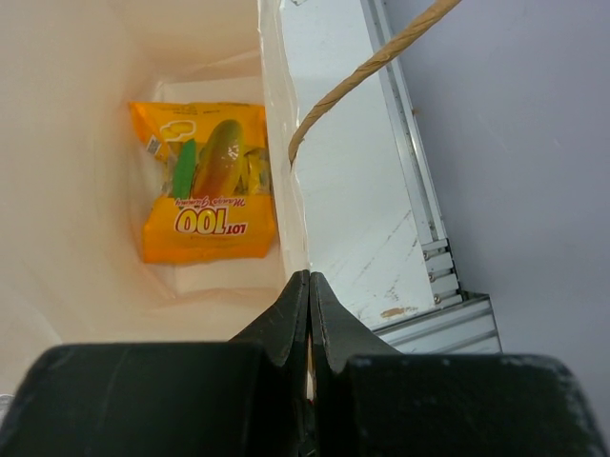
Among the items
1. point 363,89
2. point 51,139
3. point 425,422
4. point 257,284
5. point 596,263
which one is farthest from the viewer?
point 363,89

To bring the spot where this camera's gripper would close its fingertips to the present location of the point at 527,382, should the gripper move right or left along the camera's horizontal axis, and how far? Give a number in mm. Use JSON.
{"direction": "right", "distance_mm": 20}

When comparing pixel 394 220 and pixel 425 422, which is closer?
pixel 425 422

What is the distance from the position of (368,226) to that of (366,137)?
113 mm

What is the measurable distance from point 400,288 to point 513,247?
0.138 metres

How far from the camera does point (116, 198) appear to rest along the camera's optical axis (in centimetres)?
32.1

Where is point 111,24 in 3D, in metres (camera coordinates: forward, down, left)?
(0.293, -0.166, 0.159)

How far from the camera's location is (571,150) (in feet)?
1.086

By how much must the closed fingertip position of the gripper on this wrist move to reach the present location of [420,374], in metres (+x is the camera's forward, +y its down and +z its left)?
(-0.117, -0.006, -0.011)

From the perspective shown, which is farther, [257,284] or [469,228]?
[469,228]

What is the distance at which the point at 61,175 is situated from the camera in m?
0.255

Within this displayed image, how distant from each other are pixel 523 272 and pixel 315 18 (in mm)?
394

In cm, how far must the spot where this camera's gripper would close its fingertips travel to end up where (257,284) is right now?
27.3

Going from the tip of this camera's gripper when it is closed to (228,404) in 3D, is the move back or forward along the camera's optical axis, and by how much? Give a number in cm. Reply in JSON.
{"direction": "back", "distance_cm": 11.8}

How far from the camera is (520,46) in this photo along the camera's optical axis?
353 mm

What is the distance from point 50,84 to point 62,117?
0.074ft

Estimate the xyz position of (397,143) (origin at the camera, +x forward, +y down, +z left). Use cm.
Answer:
(49.5, -12.1, -11.3)

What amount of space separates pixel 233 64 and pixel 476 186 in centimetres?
31.1

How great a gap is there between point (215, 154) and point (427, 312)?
32.8 cm

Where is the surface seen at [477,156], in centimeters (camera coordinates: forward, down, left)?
(44.0, -9.2, -19.4)

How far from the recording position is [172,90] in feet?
1.272

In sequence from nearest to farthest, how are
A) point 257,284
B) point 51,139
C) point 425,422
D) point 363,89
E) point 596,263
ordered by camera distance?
point 425,422 → point 51,139 → point 596,263 → point 257,284 → point 363,89

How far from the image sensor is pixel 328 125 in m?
0.469

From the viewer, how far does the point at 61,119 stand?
259 millimetres

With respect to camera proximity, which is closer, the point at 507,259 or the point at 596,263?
the point at 596,263

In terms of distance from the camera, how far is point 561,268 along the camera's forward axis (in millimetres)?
371

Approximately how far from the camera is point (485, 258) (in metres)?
0.469
